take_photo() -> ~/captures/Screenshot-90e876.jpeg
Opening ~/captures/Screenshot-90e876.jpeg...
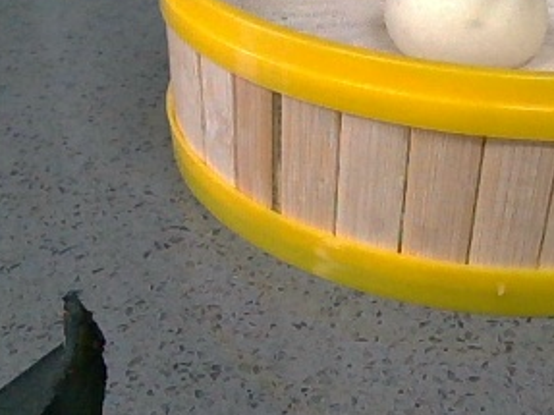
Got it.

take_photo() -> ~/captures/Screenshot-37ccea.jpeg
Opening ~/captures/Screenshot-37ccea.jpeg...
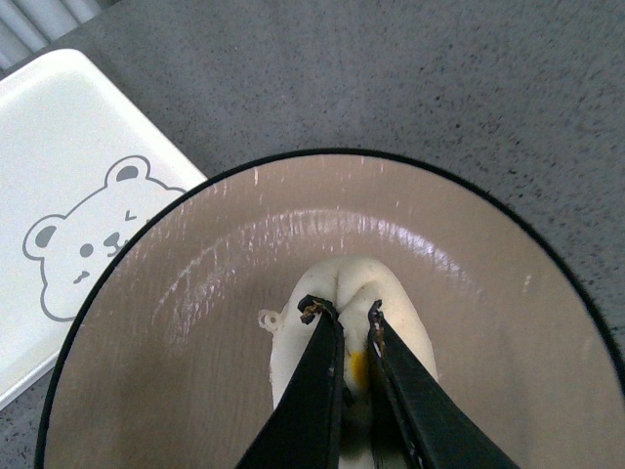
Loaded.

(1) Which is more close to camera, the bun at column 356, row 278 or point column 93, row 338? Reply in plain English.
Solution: Should be the bun at column 356, row 278.
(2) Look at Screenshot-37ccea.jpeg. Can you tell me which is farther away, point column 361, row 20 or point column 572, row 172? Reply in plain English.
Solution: I'd go with point column 361, row 20.
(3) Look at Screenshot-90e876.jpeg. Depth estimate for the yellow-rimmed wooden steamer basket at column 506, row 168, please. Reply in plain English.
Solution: About 7 inches.
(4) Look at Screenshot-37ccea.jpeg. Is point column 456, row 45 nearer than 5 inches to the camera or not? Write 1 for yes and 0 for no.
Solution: 0
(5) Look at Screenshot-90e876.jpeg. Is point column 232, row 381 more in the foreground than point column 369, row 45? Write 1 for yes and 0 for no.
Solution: 1
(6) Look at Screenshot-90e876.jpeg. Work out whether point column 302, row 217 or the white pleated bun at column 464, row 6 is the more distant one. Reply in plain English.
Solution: The white pleated bun at column 464, row 6 lies farther out.
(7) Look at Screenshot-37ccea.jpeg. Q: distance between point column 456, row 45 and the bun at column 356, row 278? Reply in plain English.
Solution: 10 inches
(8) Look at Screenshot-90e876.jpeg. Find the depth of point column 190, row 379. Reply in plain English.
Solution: I'd estimate 7 inches.
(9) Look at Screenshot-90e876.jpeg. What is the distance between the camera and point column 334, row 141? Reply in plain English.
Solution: 7 inches, roughly.
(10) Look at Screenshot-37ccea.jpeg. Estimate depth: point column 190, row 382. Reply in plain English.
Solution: The depth is 7 inches.
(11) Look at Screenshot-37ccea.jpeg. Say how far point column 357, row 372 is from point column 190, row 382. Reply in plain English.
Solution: Estimated: 5 inches.
